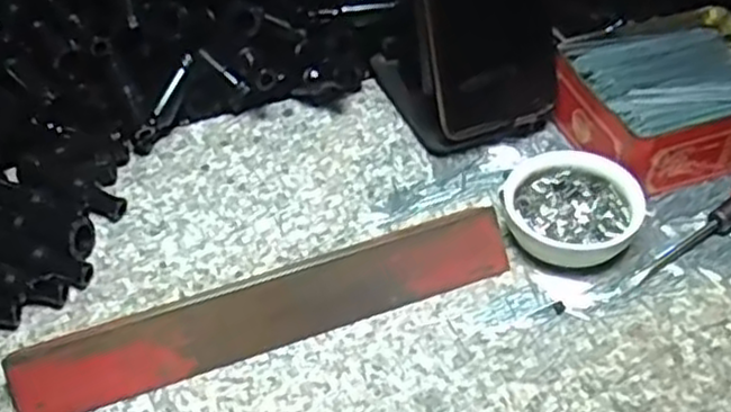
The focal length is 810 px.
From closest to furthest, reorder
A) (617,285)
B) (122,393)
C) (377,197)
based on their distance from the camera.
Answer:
(122,393) < (617,285) < (377,197)

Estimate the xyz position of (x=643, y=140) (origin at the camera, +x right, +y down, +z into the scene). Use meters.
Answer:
(0.152, -0.036, 0.453)

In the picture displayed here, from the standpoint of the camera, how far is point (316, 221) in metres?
0.47

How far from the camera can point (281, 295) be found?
0.41 m

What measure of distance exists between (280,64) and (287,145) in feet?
0.22

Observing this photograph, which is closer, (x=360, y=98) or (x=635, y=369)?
(x=635, y=369)

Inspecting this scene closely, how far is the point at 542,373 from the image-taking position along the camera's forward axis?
0.40m

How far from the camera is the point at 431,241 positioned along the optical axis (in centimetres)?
44.0

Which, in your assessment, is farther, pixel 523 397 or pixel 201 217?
pixel 201 217

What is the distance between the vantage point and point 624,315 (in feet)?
1.39

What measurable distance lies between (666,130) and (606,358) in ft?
0.47

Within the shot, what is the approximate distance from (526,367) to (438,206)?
0.391 feet

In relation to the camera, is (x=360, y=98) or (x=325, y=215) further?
(x=360, y=98)

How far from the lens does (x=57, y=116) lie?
1.671 feet

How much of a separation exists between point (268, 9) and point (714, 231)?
1.027ft

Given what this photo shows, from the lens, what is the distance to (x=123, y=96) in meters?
0.51

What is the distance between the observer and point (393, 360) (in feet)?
1.32

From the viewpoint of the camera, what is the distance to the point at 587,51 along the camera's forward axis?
0.52 metres

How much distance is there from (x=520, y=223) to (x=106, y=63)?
0.27 meters

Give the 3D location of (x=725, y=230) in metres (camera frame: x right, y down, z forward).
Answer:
(0.199, 0.014, 0.457)

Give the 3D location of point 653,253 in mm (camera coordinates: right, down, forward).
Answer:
(157, 26, 447)

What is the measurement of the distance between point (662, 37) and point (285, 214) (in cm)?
26.9

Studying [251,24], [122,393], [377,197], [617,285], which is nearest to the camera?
[122,393]
